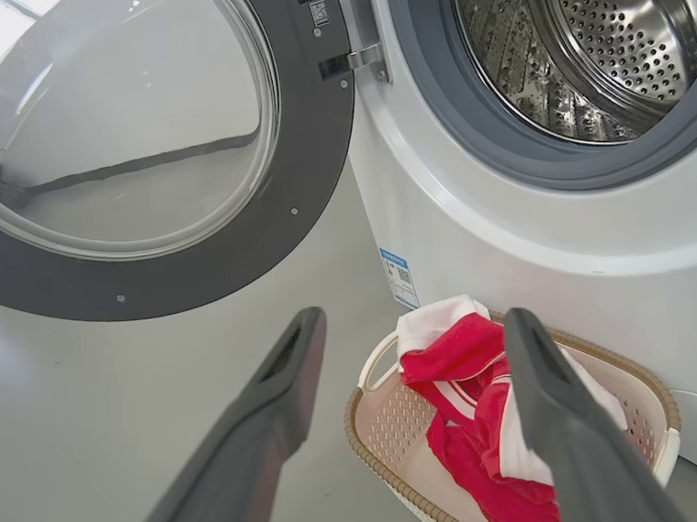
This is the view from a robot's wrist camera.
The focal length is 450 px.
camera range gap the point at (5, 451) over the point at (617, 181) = 418 mm
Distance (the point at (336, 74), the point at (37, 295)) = 363 mm
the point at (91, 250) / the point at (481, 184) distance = 396 mm
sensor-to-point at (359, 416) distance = 478 mm
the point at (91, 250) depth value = 463 mm
